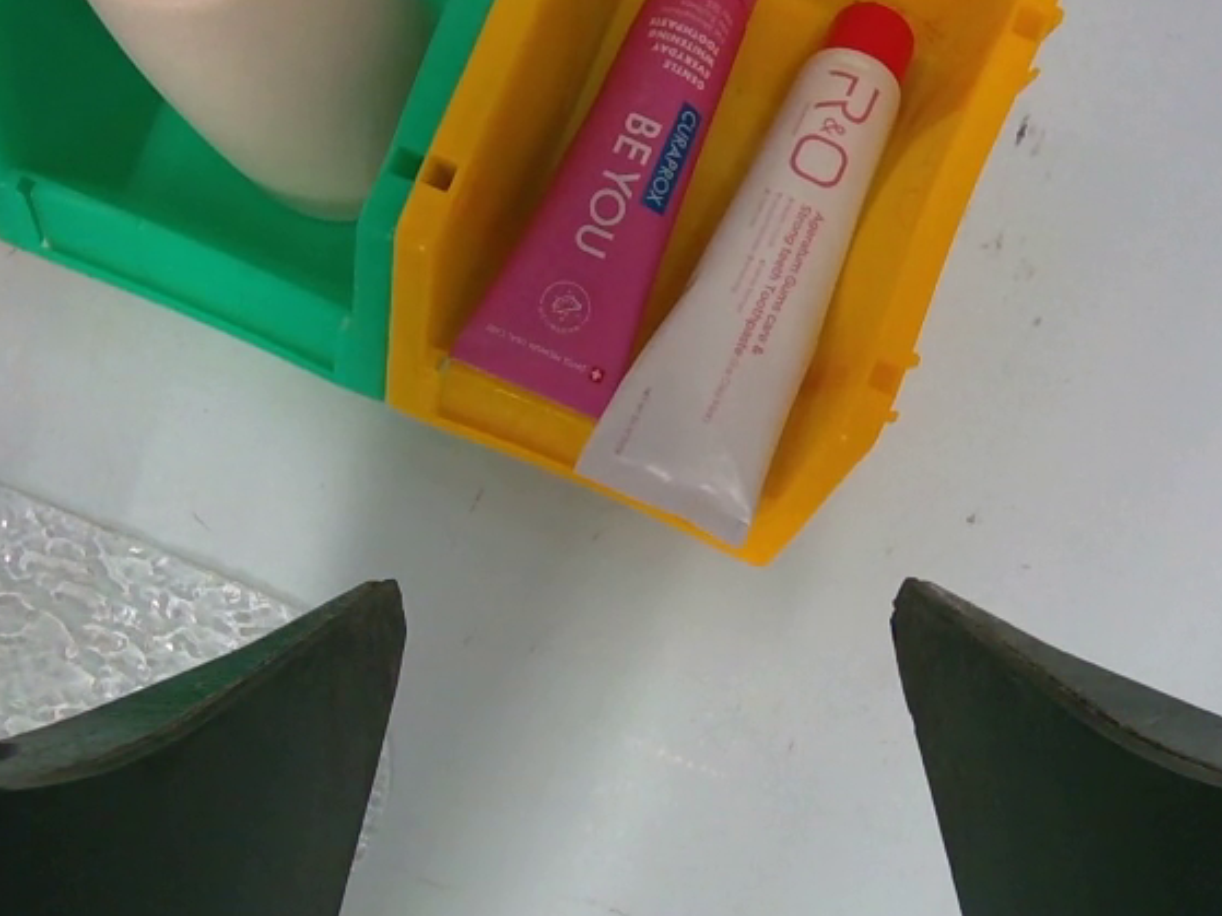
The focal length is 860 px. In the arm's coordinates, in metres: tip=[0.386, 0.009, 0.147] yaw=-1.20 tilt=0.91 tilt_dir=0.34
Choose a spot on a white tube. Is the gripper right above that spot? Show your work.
White tube: at (683, 440)
Going straight down, the gripper lands at: (640, 561)
Offset right in the picture: about 0.011 m
Offset up in the picture: about 0.033 m
Picture right, in the arm's axes = (cos(yaw), sin(yaw)) = (cos(-1.20), sin(-1.20)) = (0.362, -0.932)
Picture up, in the arm's axes = (-sin(yaw), cos(yaw)) = (0.932, 0.362)
Move = offset right * picture right + offset up * picture up = 0.011 * (0.362, -0.932) + 0.033 * (0.932, 0.362) = (0.035, 0.002) m
Goal = tip + move = (0.386, 0.009) + (0.035, 0.002) = (0.421, 0.011) m
Distance to move = sqrt(0.035^2 + 0.002^2) = 0.035 m
Lined up (within 0.02 m)? 0.035 >= 0.02, so no
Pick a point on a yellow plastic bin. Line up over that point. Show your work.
Yellow plastic bin: at (558, 25)
Going straight down, the gripper lands at: (640, 561)
Offset right in the picture: about -0.019 m
Offset up in the picture: about 0.135 m
Picture right, in the arm's axes = (cos(yaw), sin(yaw)) = (cos(-1.20), sin(-1.20)) = (0.362, -0.932)
Picture up, in the arm's axes = (-sin(yaw), cos(yaw)) = (0.932, 0.362)
Move = offset right * picture right + offset up * picture up = -0.019 * (0.362, -0.932) + 0.135 * (0.932, 0.362) = (0.119, 0.067) m
Goal = tip + move = (0.386, 0.009) + (0.119, 0.067) = (0.505, 0.076) m
Distance to move = sqrt(0.119^2 + 0.067^2) = 0.137 m
Lined up before moving (within 0.02 m)? 0.137 >= 0.02, so no
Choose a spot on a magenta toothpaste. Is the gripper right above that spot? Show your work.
Magenta toothpaste: at (551, 331)
Going straight down, the gripper lands at: (640, 561)
Offset right in the picture: about -0.023 m
Offset up in the picture: about 0.063 m
Picture right, in the arm's axes = (cos(yaw), sin(yaw)) = (cos(-1.20), sin(-1.20)) = (0.362, -0.932)
Picture up, in the arm's axes = (-sin(yaw), cos(yaw)) = (0.932, 0.362)
Move = offset right * picture right + offset up * picture up = -0.023 * (0.362, -0.932) + 0.063 * (0.932, 0.362) = (0.050, 0.044) m
Goal = tip + move = (0.386, 0.009) + (0.050, 0.044) = (0.436, 0.053) m
Distance to move = sqrt(0.050^2 + 0.044^2) = 0.067 m
Lined up (within 0.02 m)? 0.067 >= 0.02, so no
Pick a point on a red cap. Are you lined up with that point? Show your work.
Red cap: at (868, 27)
Going straight down, the gripper lands at: (640, 561)
Offset right in the picture: about 0.067 m
Offset up in the picture: about 0.154 m
Picture right, in the arm's axes = (cos(yaw), sin(yaw)) = (cos(-1.20), sin(-1.20)) = (0.362, -0.932)
Picture up, in the arm's axes = (-sin(yaw), cos(yaw)) = (0.932, 0.362)
Move = offset right * picture right + offset up * picture up = 0.067 * (0.362, -0.932) + 0.154 * (0.932, 0.362) = (0.168, -0.007) m
Goal = tip + move = (0.386, 0.009) + (0.168, -0.007) = (0.554, 0.002) m
Distance to move = sqrt(0.168^2 + (-0.007)^2) = 0.168 m
Lined up (within 0.02 m)? 0.168 >= 0.02, so no
